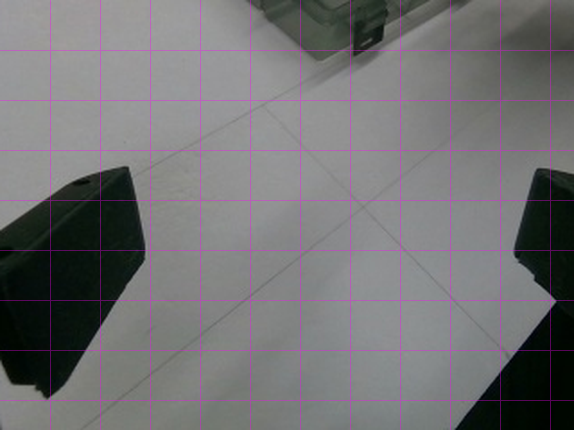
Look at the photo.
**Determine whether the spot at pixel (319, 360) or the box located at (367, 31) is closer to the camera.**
the spot at pixel (319, 360)

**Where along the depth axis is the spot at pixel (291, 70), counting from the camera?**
266 mm

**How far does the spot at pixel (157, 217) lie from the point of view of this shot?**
209 mm

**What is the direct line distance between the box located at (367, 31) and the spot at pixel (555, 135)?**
149 mm

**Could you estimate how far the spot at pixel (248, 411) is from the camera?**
171 mm

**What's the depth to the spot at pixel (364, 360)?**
184 mm

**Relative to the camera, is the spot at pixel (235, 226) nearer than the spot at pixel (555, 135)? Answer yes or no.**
yes

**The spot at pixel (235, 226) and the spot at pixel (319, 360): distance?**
81 mm

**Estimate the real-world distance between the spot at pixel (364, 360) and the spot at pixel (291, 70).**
190 mm

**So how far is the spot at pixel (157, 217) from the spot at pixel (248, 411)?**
107 mm

